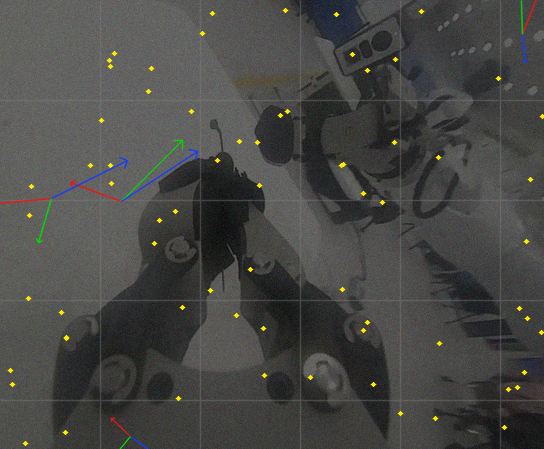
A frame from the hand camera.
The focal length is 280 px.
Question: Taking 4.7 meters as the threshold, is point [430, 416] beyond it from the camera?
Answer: no

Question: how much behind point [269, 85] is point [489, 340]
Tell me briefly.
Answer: The front-to-back separation from point [269, 85] back to point [489, 340] is 1.69 meters.

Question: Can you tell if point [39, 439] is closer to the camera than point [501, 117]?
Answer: yes

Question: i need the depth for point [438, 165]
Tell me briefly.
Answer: The range from the camera to point [438, 165] is 0.29 meters.

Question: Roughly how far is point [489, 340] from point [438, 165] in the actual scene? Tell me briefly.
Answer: The estimated distance from point [438, 165] to point [489, 340] is 5.00 meters.

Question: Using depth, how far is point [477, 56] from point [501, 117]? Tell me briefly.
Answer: From point [477, 56] to point [501, 117] it is 1.15 meters.

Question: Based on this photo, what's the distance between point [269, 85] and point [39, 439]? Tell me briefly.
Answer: A string stretched from point [269, 85] to point [39, 439] would measure 2.91 meters.

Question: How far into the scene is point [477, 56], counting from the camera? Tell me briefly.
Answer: Measured from the camera, point [477, 56] is 5.26 meters away.

